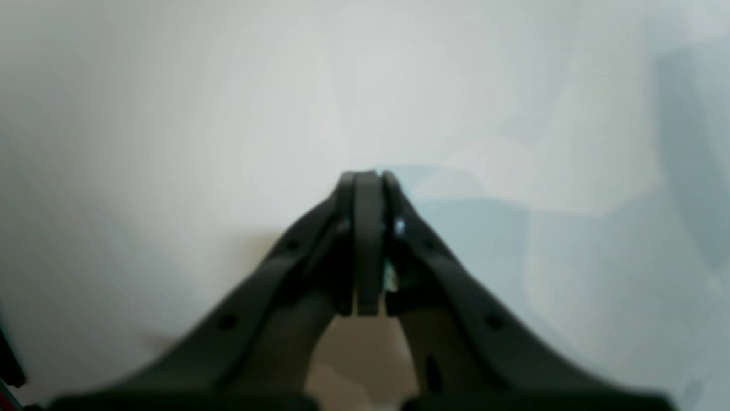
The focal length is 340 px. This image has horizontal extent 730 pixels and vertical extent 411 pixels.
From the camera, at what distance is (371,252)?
9.7 cm

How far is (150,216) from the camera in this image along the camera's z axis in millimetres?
183

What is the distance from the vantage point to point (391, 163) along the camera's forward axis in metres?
0.12

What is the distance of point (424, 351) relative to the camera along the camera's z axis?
0.08 metres

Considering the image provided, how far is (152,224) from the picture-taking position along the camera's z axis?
7.27 inches

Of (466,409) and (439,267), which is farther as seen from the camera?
(439,267)

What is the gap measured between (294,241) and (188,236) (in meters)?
0.12

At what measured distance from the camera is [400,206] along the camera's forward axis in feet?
0.33

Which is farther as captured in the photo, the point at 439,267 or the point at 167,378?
the point at 439,267

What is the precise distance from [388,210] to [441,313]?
0.04 metres

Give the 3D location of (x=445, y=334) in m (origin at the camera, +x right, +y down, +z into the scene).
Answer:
(0.016, 0.026, 0.069)

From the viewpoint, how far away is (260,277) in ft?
0.24

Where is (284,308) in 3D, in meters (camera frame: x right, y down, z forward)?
(-0.017, 0.022, 0.071)

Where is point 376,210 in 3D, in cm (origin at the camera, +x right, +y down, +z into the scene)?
(0.3, 0.2, 9.9)

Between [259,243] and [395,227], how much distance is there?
88 millimetres

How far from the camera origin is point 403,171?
12.3 centimetres

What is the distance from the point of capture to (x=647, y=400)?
0.128ft

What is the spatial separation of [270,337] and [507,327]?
0.145ft
